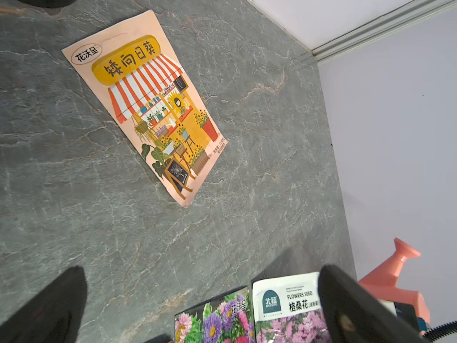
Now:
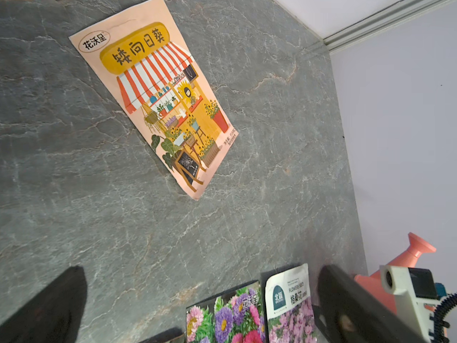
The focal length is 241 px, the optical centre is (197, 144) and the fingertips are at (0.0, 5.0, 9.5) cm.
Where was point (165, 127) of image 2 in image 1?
[155, 136]
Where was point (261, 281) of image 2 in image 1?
[250, 287]
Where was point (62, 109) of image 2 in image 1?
[54, 119]
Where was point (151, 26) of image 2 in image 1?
[142, 39]
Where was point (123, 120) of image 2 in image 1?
[114, 130]
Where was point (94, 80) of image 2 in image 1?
[86, 91]
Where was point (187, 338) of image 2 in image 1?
out of view
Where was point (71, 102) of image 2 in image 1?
[63, 112]
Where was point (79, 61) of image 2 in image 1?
[71, 73]
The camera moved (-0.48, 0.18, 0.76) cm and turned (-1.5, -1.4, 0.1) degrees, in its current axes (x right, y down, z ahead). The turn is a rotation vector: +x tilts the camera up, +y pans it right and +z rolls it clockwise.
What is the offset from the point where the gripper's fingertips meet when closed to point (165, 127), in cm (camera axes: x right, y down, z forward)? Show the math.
In image 1: (155, 136)
Lens distortion: small
Without the rotation = (155, 136) rotated by (1.5, 1.4, -0.1) degrees = (161, 130)
Shift in x = 161 - 165 = -4 px, too small to triangulate
Depth by eye: about 23.4 cm
Right of the camera: about -3.0 cm
Down from the camera: about -1.5 cm
From the fingertips = (right, down, depth) - fingertips = (-3.0, -1.5, 23.4) - (0.0, 5.0, 9.5) = (-3.0, -6.5, 13.9) cm
Between the fingers? no
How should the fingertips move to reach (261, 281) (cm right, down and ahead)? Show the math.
In image 1: (250, 287)
Lens distortion: small
Without the rotation = (250, 287) rotated by (1.5, 1.4, -0.1) degrees = (256, 279)
Shift in x = 256 - 261 = -5 px, too small to triangulate
Depth by eye: about 29.4 cm
Right of the camera: about 7.8 cm
Down from the camera: about 15.7 cm
From the fingertips = (right, down, depth) - fingertips = (7.8, 15.7, 29.4) - (0.0, 5.0, 9.5) = (7.8, 10.7, 19.9) cm
Between the fingers? no
